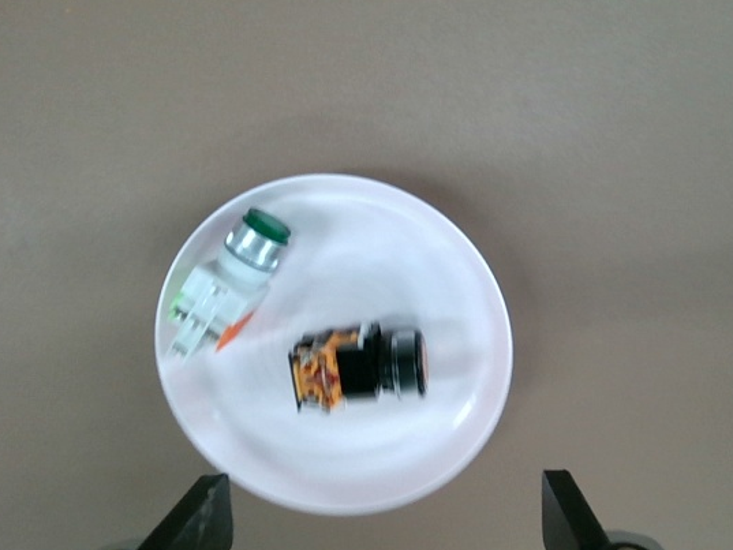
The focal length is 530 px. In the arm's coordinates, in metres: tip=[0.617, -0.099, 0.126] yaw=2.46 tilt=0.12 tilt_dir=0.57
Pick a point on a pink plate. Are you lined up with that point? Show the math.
Pink plate: at (391, 254)
Going straight down, the gripper lands at: (404, 362)
Gap right in the image ≈ -0.008 m
Gap up in the image ≈ 0.051 m
Image right, in the arm's axes = (cos(yaw), sin(yaw)) = (cos(2.46), sin(2.46)) = (-0.777, 0.630)
Image up, in the arm's axes = (-sin(yaw), cos(yaw)) = (-0.630, -0.777)
Move = gap right × image right + gap up × image up = -0.008 × (-0.777, 0.630) + 0.051 × (-0.630, -0.777) = (-0.026, -0.045) m
Goal = tip + move = (0.617, -0.099) + (-0.026, -0.045) = (0.591, -0.144) m
Distance to move = √((-0.026)² + (-0.045)²) = 0.052 m
Lined up (within 0.02 m)? 0.052 ≥ 0.02, so no
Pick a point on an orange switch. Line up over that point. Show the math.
Orange switch: at (358, 367)
Going straight down, the gripper lands at: (404, 362)
Gap right in the image ≈ -0.023 m
Gap up in the image ≈ -0.002 m
Image right, in the arm's axes = (cos(yaw), sin(yaw)) = (cos(2.46), sin(2.46)) = (-0.777, 0.630)
Image up, in the arm's axes = (-sin(yaw), cos(yaw)) = (-0.630, -0.777)
Move = gap right × image right + gap up × image up = -0.023 × (-0.777, 0.630) + (-0.002) × (-0.630, -0.777) = (0.019, -0.013) m
Goal = tip + move = (0.617, -0.099) + (0.019, -0.013) = (0.636, -0.112) m
Distance to move = √(0.019² + (-0.013)²) = 0.023 m
Lined up before moving (within 0.02 m)? 0.023 ≥ 0.02, so no
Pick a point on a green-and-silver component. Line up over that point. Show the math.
Green-and-silver component: at (228, 284)
Going straight down, the gripper lands at: (404, 362)
Gap right in the image ≈ -0.082 m
Gap up in the image ≈ 0.041 m
Image right, in the arm's axes = (cos(yaw), sin(yaw)) = (cos(2.46), sin(2.46)) = (-0.777, 0.630)
Image up, in the arm's axes = (-sin(yaw), cos(yaw)) = (-0.630, -0.777)
Move = gap right × image right + gap up × image up = -0.082 × (-0.777, 0.630) + 0.041 × (-0.630, -0.777) = (0.038, -0.084) m
Goal = tip + move = (0.617, -0.099) + (0.038, -0.084) = (0.655, -0.183) m
Distance to move = √(0.038² + (-0.084)²) = 0.092 m
Lined up before moving (within 0.02 m)? 0.092 ≥ 0.02, so no
